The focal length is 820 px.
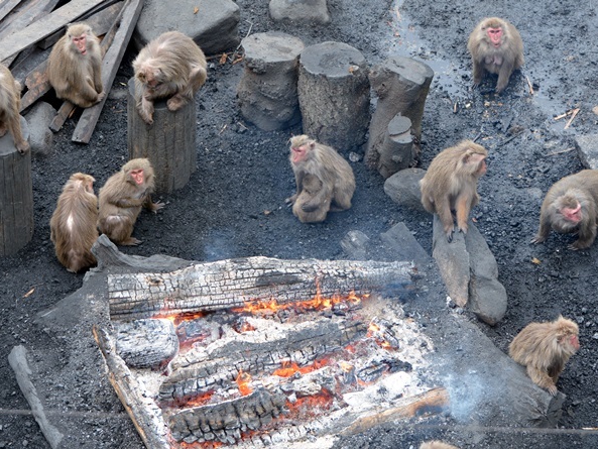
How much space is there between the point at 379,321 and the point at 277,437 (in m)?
1.63

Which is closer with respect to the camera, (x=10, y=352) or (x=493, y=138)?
(x=10, y=352)

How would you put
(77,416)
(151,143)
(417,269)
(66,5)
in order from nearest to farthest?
1. (77,416)
2. (417,269)
3. (151,143)
4. (66,5)

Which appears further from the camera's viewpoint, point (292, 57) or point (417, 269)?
point (292, 57)

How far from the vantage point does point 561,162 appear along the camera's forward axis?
398 inches

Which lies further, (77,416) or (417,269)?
(417,269)

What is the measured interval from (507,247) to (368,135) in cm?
224

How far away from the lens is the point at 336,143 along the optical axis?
10.3 m

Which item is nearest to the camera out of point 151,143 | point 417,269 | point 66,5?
point 417,269

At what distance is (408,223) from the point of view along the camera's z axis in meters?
9.43

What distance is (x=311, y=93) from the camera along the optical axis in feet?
32.5

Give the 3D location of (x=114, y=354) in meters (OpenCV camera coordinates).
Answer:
(-1.54, 1.09, 6.83)

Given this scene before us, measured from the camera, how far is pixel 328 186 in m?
9.30

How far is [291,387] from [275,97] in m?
4.71

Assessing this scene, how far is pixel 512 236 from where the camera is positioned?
30.6 feet

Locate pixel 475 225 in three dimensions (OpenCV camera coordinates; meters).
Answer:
(1.97, 0.01, 9.19)

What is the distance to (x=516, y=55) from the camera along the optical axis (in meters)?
11.2

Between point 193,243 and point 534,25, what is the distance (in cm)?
651

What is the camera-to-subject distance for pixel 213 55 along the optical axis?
1182 cm

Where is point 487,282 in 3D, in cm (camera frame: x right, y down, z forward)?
(182, 56, 797)

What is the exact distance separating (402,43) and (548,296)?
194 inches

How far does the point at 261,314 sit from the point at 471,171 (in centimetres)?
272

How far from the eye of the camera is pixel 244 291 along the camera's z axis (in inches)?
292
